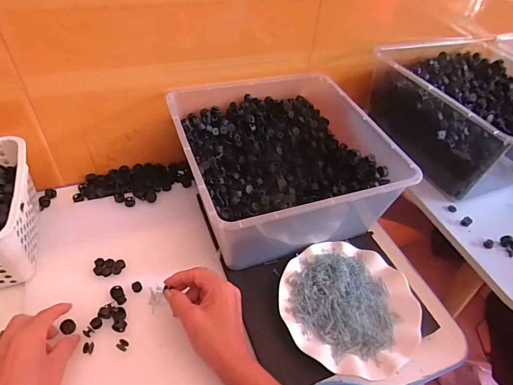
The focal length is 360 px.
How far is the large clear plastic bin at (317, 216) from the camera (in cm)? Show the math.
Opposite edges: (214, 235), (419, 168)
Physical size ≈ 35.0 cm
Apparent size = sqrt((419 - 214)^2 + (235 - 168)^2) = 216 px
Depth = focal length * physical size / apparent size = 360 * 35.0 / 216 = 58.3 cm
